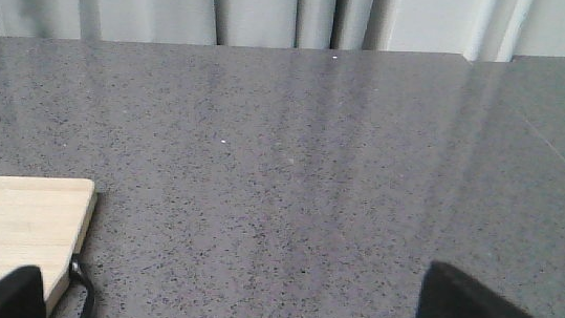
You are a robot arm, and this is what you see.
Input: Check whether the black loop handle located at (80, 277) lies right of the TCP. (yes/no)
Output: No.
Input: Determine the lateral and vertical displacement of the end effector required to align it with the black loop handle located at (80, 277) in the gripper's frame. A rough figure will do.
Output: Left 11 cm, then down 12 cm.
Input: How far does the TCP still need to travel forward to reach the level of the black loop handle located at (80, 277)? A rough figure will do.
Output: Approximately 20 cm.
